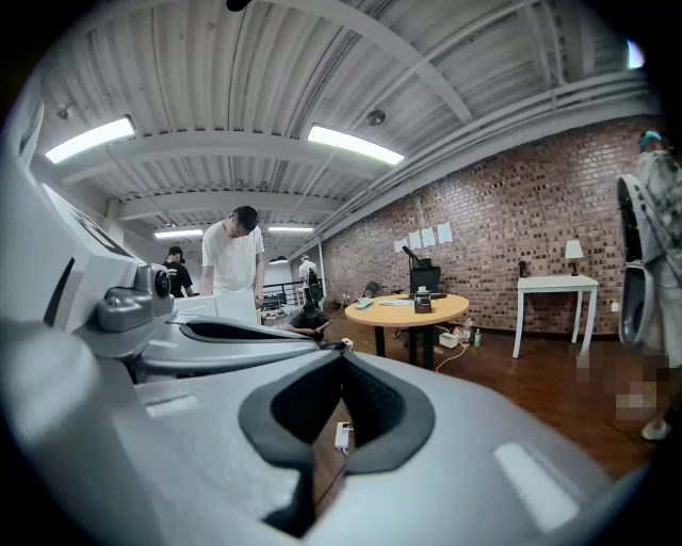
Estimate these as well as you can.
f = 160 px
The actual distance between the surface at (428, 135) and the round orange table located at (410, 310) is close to 264 centimetres.
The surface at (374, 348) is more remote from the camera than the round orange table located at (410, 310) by 113 centimetres.
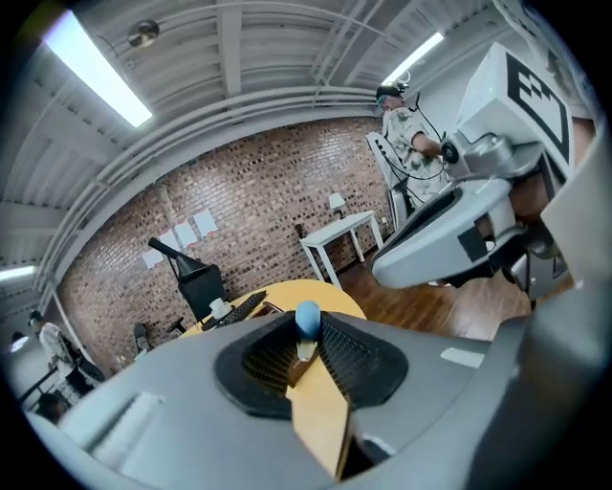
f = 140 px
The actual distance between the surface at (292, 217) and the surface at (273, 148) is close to 102 centimetres.
